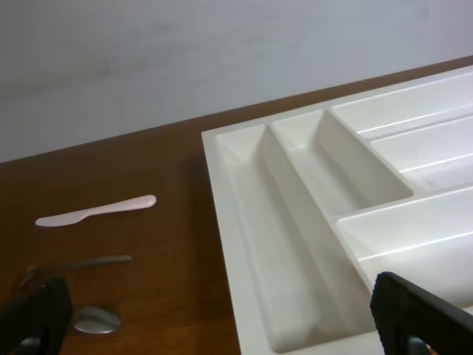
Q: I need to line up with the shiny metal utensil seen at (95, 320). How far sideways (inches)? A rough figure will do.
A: Something like 4 in left.
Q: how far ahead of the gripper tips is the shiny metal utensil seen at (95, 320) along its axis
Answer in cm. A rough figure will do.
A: 13 cm or so.
